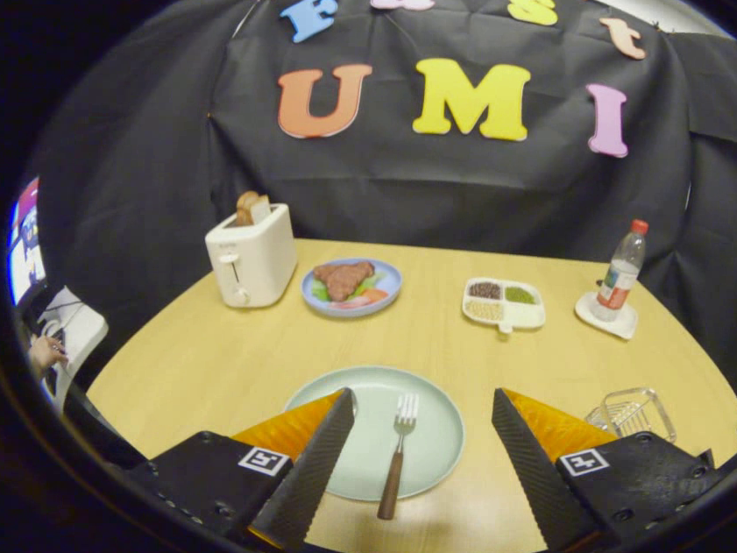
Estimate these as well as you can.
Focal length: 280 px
Question: I'd like to know which is nearer the camera: the coaster @ (591, 315) or the pale green plate @ (435, 439).
Answer: the pale green plate

Question: Estimate how far from the lens pixel (368, 323) is. (Unit: centimeters)
Answer: approx. 48.5 cm

Question: Tell me which of the fork @ (399, 453) and the white toaster @ (249, 258) sits nearer to the lens.
Answer: the fork

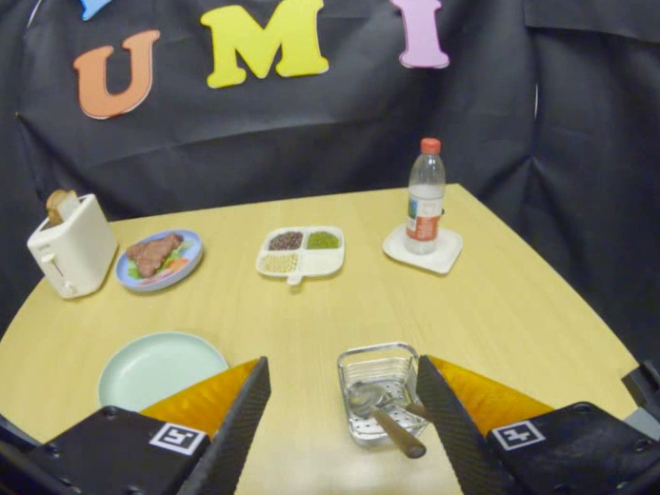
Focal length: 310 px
Question: I'd like to know which is nearer the camera: the pale wooden table @ (493, 309) or pixel (454, 173).
Answer: the pale wooden table @ (493, 309)

Question: Estimate how far from the lens the pale green round plate @ (158, 368) is. (Unit: centimeters)
Answer: approx. 34.8 cm

Question: Tell me which of pixel (170, 416) and pixel (470, 90) sits nearer to the lens.
Answer: pixel (170, 416)

